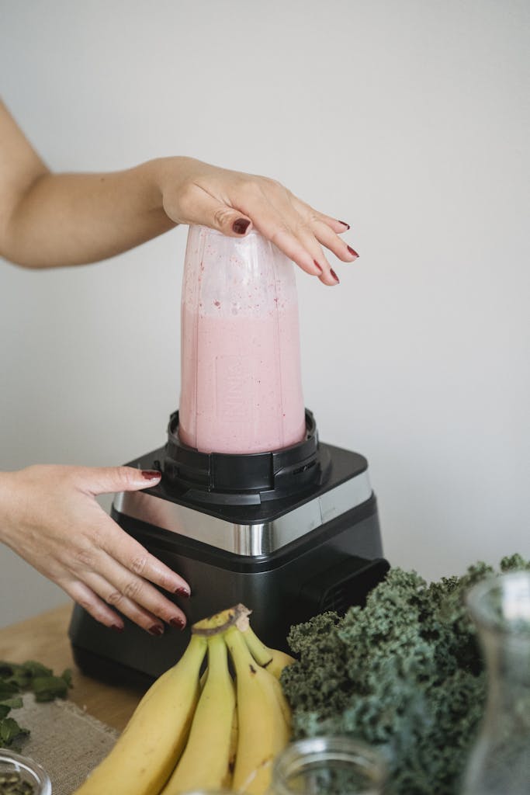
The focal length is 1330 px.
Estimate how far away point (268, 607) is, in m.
0.95
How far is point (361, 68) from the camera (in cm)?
127.9
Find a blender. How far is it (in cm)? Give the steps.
Pixel: (240, 471)
Endpoints: (174, 662), (260, 236)
Apparent span = √((260 - 174)² + (662 - 236)²) = 435 px
True span ≈ 32.2 cm
Distance from the camera = focal length × true span / apparent span = 1330 × 32.2 / 435 = 98.5 cm
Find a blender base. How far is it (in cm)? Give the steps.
Pixel: (243, 578)
Endpoints: (71, 642), (376, 516)
Apparent span = √((376 - 71)² + (642 - 516)²) = 330 px
True span ≈ 24.6 cm
Distance from the camera = focal length × true span / apparent span = 1330 × 24.6 / 330 = 99.1 cm
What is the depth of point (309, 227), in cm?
97.0
